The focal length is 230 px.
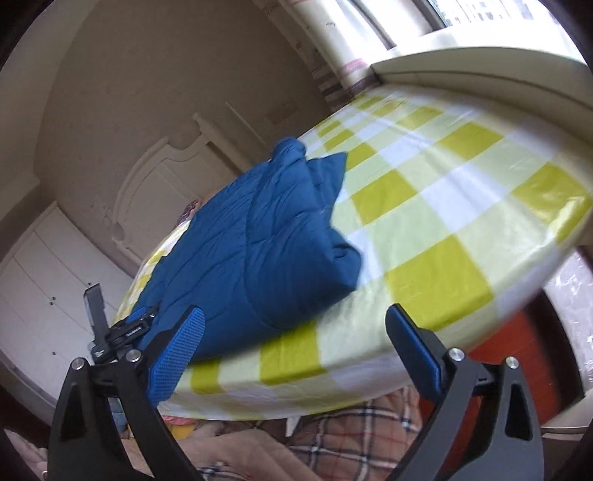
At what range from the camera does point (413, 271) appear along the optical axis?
0.136 metres

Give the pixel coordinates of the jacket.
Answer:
(259, 241)

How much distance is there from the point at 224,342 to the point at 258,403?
0.225ft

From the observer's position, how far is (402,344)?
90 mm

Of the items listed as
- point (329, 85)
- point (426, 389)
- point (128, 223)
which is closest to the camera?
point (426, 389)

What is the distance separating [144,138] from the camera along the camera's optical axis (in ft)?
3.991

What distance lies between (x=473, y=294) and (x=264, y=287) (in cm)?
13.6

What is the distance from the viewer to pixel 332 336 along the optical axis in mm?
144

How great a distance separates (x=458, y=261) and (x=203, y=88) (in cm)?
145.4

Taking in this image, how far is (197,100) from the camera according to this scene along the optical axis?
1.103 meters

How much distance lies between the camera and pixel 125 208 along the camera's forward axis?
1499 mm

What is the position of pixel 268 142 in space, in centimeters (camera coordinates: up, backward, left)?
(58.8, -129.2, 16.8)

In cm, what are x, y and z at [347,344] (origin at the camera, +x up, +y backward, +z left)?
(-6.5, -13.3, -3.2)

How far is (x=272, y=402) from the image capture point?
6.59 inches

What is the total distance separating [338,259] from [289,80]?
1.287m

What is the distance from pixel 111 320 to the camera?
1.669 metres

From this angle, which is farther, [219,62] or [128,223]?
[128,223]
